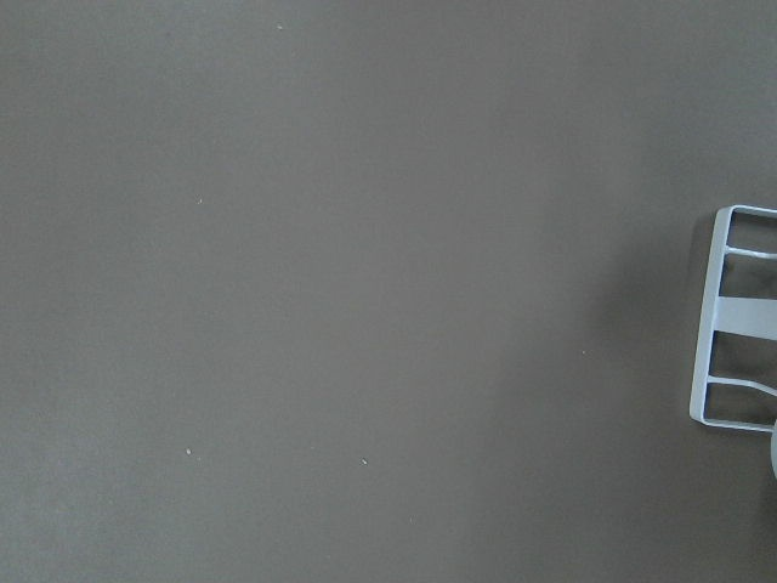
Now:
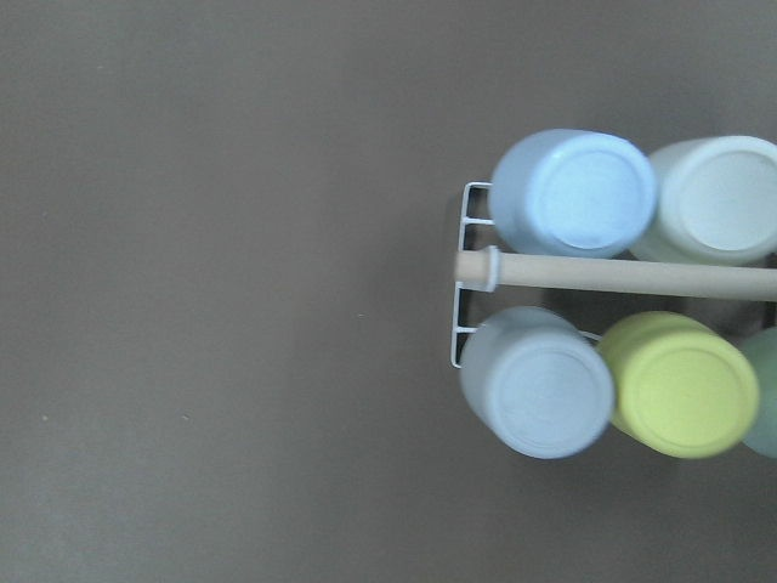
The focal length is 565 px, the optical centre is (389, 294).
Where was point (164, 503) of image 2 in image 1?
[332, 562]
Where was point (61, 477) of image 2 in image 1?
[205, 525]
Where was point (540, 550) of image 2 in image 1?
out of view
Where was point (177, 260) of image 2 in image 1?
[368, 272]
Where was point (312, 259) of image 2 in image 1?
[533, 282]
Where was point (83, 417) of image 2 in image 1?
[238, 453]
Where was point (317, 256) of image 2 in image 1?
[539, 279]
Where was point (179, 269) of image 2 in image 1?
[369, 282]
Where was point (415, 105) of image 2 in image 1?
[669, 107]
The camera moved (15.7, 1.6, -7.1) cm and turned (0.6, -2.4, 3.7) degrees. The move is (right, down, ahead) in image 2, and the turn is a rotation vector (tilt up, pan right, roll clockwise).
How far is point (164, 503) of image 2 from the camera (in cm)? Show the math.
Same point in image 1: (332, 562)
Lens distortion: small
With the camera's turn undone = (332, 562) rotated by (-0.6, 2.4, -3.7) degrees = (373, 571)
Disparity in x = 373 - 164 = 209 px
Pixels from centre = 373 - 389 = -16 px
Depth = (focal length * move right - pixels from centre * move ahead) / disparity = (565 * 15.7 - (-16) * (-7.1)) / 209 = (8870.5 - 113.6) / 209 = 8756.9 / 209 = 41.9 cm
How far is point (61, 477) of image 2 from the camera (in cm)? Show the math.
Same point in image 1: (205, 525)
Lens distortion: small
With the camera's turn undone = (205, 525) rotated by (-0.6, 2.4, -3.7) degrees = (245, 540)
Disparity in x = 245 - 61 = 184 px
Pixels from centre = 245 - 389 = -144 px
Depth = (focal length * move right - pixels from centre * move ahead) / disparity = (565 * 15.7 - (-144) * (-7.1)) / 184 = (8870.5 - 1022.4) / 184 = 7848.1 / 184 = 42.7 cm
